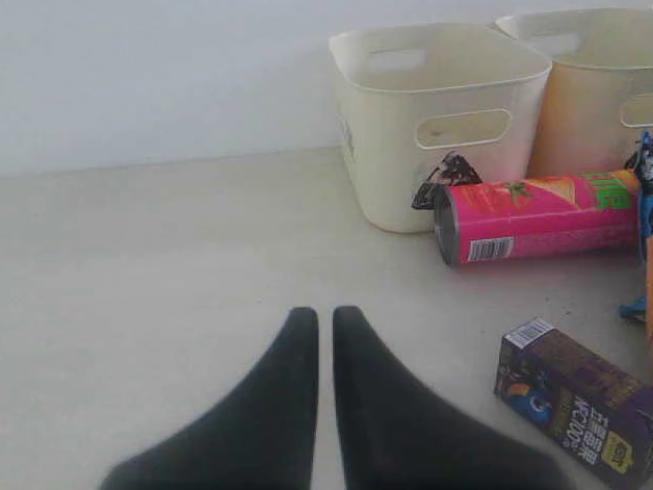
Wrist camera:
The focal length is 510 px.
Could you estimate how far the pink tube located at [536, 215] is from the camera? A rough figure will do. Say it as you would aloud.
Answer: Thirty-eight centimetres
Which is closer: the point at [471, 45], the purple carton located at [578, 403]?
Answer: The purple carton located at [578, 403]
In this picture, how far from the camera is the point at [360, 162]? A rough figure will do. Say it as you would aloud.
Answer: Forty-eight centimetres
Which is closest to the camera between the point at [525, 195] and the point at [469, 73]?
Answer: The point at [525, 195]
